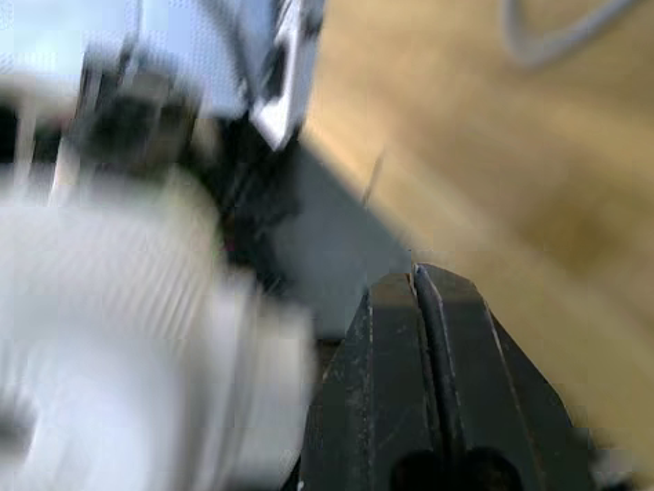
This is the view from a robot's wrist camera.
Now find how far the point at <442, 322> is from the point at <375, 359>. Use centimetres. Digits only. 1.1
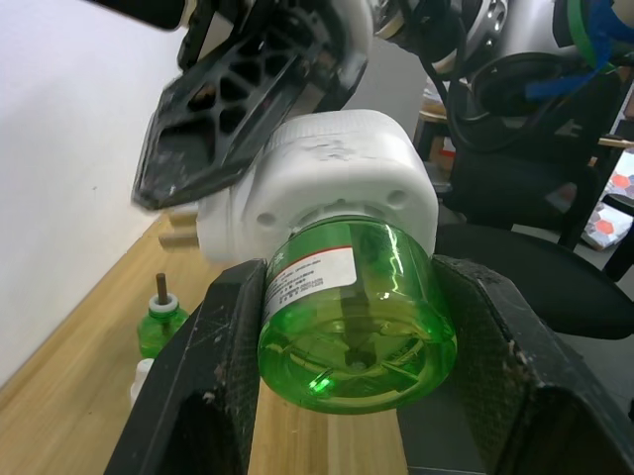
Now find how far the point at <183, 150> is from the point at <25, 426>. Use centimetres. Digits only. 27.6
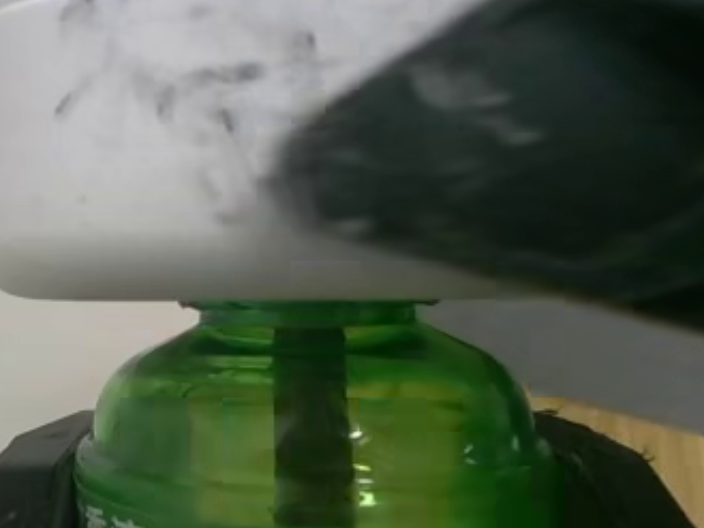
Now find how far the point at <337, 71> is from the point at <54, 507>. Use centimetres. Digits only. 4.2
